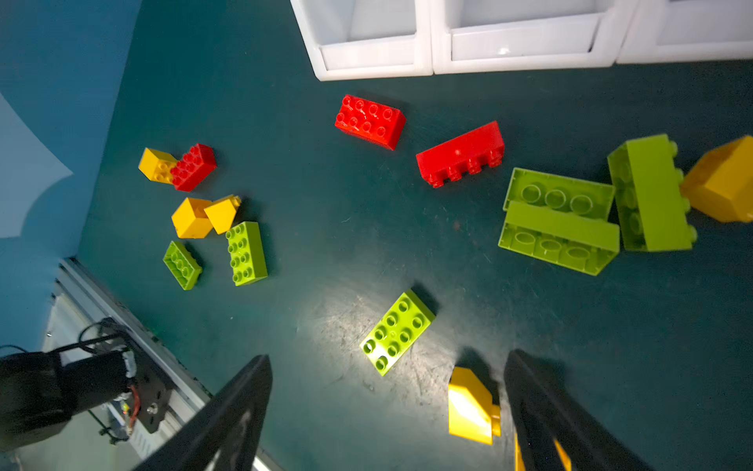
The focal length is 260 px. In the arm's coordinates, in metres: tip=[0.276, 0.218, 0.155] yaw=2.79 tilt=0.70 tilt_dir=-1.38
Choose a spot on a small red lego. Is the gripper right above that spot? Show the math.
Small red lego: pixel (372, 121)
Spot straight below the gripper: (449, 311)
Offset right in the image ≈ -0.064 m
Offset up in the image ≈ 0.161 m
Image right, in the arm's axes = (cos(yaw), sin(yaw)) = (cos(2.79), sin(2.79)) = (-0.939, 0.344)
Image up, in the arm's axes = (-sin(yaw), cos(yaw)) = (-0.344, -0.939)
Move = offset right * image right + offset up * image up = -0.064 * (-0.939, 0.344) + 0.161 * (-0.344, -0.939) = (0.005, -0.173) m
Target = tip + move = (0.276, 0.218) + (0.005, -0.173) = (0.281, 0.045) m
Length of the move = sqrt(0.005^2 + (-0.173)^2) = 0.173 m
Lined up (within 0.02 m)? 0.173 >= 0.02, so no
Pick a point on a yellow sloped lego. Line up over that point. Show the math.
Yellow sloped lego: pixel (191, 223)
Spot straight below the gripper: (449, 311)
Offset right in the image ≈ -0.303 m
Offset up in the image ≈ 0.080 m
Image right, in the arm's axes = (cos(yaw), sin(yaw)) = (cos(2.79), sin(2.79)) = (-0.939, 0.344)
Image up, in the arm's axes = (-sin(yaw), cos(yaw)) = (-0.344, -0.939)
Move = offset right * image right + offset up * image up = -0.303 * (-0.939, 0.344) + 0.080 * (-0.344, -0.939) = (0.257, -0.179) m
Target = tip + move = (0.276, 0.218) + (0.257, -0.179) = (0.533, 0.039) m
Length of the move = sqrt(0.257^2 + (-0.179)^2) = 0.313 m
Already lined up (within 0.02 m)? 0.313 >= 0.02, so no
